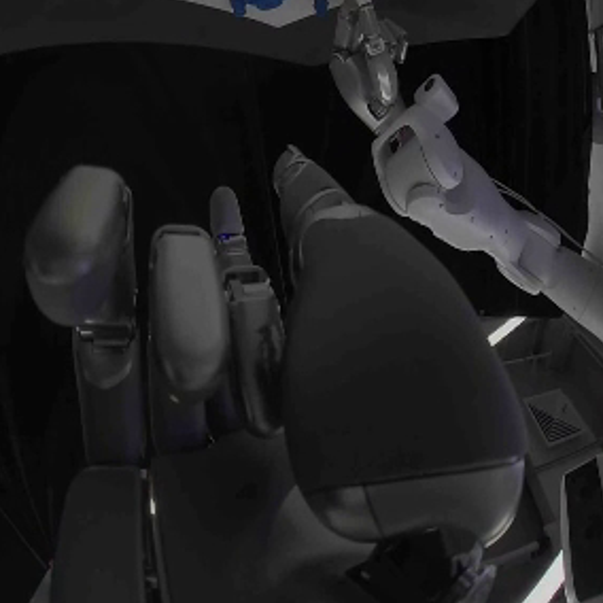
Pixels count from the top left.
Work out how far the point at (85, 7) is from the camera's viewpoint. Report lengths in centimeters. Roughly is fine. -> Roughly 18 cm.
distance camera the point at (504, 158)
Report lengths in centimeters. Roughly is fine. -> Roughly 108 cm.
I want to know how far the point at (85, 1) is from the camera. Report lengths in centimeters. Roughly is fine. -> Roughly 17 cm.
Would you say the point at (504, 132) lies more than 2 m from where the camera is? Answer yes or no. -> No.
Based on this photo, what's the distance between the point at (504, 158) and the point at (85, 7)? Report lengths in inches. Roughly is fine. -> Roughly 59 in.
